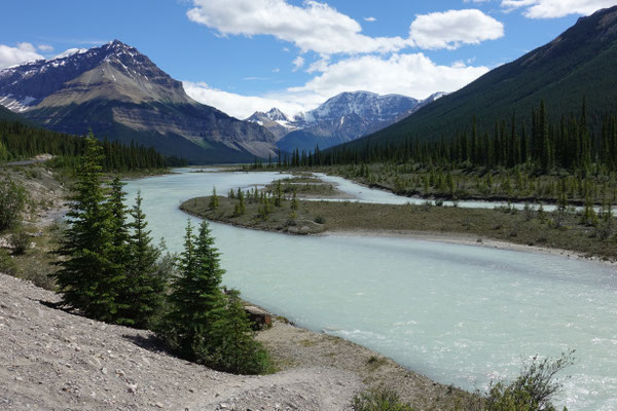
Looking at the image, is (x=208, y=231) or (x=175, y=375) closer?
(x=175, y=375)

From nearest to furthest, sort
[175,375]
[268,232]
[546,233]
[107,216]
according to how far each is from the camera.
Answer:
[175,375] < [107,216] < [546,233] < [268,232]

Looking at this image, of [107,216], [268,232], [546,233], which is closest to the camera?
[107,216]

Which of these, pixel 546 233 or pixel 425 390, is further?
pixel 546 233

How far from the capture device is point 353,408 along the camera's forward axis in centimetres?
991

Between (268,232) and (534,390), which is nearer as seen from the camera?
(534,390)

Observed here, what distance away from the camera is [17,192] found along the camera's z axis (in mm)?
36000

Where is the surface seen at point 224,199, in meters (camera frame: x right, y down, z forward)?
(-12.52, -0.84, 58.09)

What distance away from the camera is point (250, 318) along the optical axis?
16.7m

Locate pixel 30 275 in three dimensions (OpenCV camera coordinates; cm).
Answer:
(-1303, 330, 1822)

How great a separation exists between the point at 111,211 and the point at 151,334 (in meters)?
5.25

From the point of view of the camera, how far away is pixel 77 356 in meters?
8.66

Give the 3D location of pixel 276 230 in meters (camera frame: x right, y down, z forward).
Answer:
(-3.42, 2.66, 41.12)

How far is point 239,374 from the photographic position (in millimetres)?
11336

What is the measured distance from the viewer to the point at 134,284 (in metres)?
14.4

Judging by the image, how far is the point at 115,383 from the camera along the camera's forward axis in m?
8.08

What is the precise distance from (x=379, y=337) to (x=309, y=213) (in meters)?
31.3

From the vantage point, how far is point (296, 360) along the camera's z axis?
13508 millimetres

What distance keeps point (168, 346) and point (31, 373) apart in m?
5.17

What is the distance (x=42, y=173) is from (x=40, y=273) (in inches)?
2913

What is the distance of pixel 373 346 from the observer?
15234 mm

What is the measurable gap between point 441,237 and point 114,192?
29.7m

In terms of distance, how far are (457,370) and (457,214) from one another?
31617 mm
